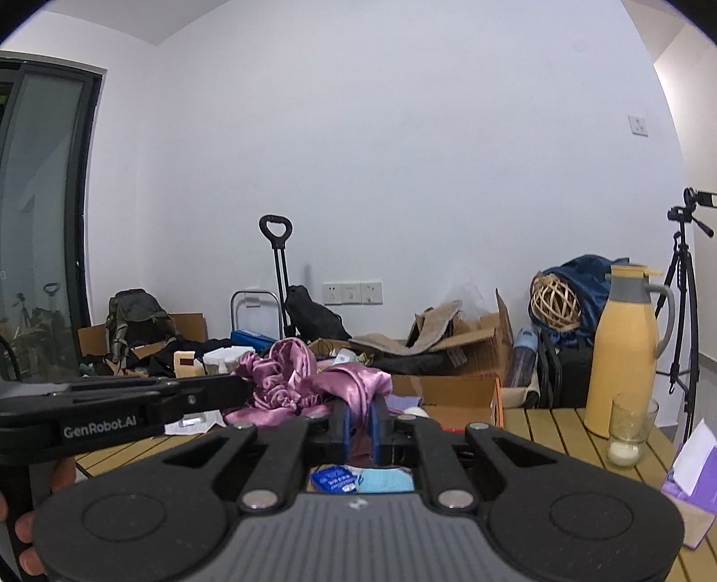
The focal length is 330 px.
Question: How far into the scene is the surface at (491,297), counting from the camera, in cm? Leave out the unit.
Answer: 114.8

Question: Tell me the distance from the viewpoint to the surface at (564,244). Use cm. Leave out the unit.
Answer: 101.7

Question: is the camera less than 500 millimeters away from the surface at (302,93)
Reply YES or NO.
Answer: NO

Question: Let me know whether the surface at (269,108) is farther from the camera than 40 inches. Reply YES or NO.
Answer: YES

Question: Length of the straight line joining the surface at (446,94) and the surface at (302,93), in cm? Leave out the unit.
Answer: 63.7

